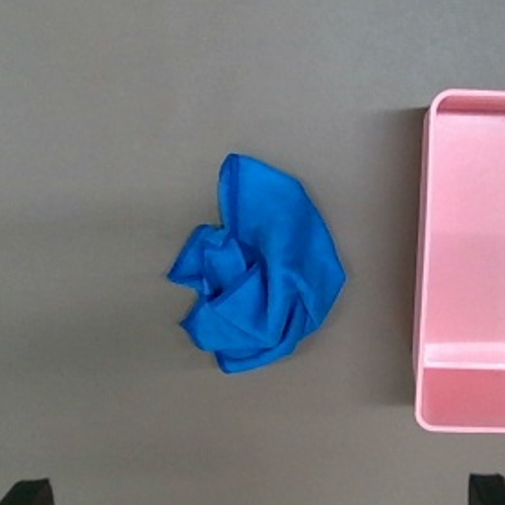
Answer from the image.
The span of the cloth from edge to edge is thirteen centimetres.
From the lens, the cloth is about fifty-six centimetres away.
